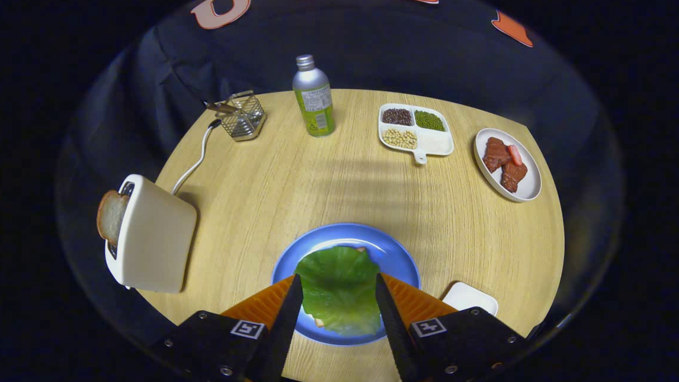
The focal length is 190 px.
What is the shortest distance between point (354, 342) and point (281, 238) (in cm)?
21.3

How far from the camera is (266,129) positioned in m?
0.431

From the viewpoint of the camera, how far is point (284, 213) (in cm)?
31.4

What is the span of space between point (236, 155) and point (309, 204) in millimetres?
240

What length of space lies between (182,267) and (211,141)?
384mm

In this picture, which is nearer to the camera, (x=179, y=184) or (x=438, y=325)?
(x=438, y=325)

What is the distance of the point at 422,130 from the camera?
0.357 m

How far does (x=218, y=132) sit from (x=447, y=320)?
62.7cm

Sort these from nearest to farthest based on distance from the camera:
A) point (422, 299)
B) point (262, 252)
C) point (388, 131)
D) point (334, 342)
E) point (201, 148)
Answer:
point (422, 299) → point (334, 342) → point (262, 252) → point (388, 131) → point (201, 148)

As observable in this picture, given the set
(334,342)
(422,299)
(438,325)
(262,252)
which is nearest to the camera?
(438,325)

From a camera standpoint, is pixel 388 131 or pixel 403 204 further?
pixel 388 131

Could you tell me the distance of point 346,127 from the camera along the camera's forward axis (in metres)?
0.399

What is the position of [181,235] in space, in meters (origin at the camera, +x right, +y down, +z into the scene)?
(-0.293, 0.090, 0.263)

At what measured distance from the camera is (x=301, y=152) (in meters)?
0.376

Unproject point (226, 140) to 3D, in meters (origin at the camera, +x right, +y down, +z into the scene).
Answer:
(-0.295, -0.156, 0.434)

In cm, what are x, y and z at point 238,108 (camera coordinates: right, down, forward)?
(-20.5, -19.5, 32.5)

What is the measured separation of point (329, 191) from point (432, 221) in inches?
7.09

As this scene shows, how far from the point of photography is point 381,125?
37.4cm

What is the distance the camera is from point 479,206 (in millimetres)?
278

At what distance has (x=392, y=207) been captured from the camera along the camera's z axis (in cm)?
29.9

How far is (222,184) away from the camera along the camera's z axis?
0.360 metres

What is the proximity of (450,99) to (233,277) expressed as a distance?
2.404 feet

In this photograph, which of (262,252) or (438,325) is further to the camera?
(262,252)
